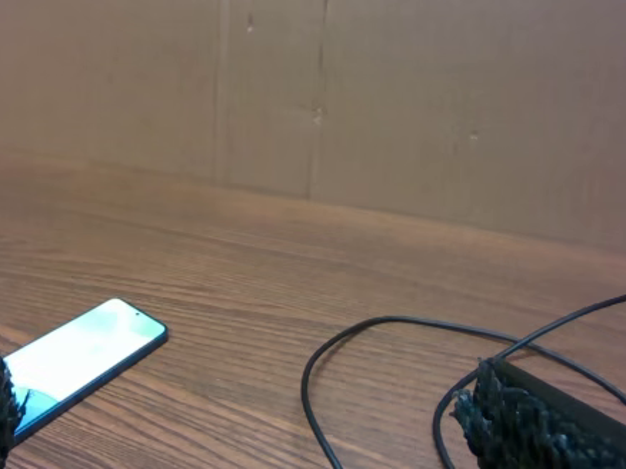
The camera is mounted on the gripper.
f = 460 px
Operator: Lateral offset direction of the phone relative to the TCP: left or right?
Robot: left
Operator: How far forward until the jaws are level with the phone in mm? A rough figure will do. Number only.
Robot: 203
